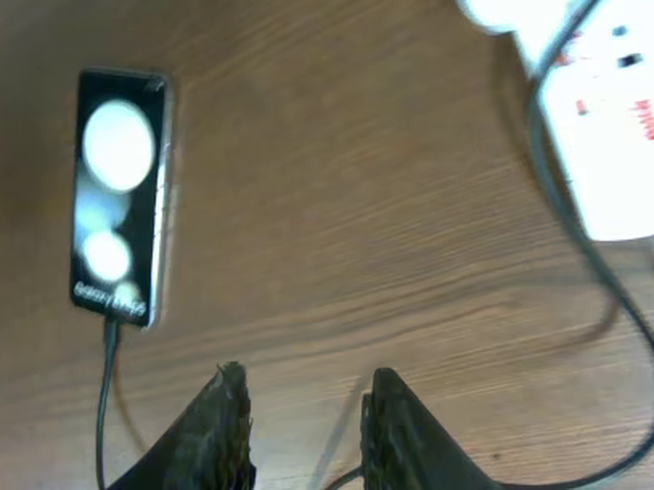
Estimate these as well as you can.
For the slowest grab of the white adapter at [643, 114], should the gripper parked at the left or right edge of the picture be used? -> left
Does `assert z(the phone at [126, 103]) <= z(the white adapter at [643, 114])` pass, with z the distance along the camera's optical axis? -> no
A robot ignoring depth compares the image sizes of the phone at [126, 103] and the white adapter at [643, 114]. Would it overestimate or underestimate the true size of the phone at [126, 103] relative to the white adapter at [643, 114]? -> underestimate
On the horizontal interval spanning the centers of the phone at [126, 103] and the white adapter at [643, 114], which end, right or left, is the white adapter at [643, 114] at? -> right
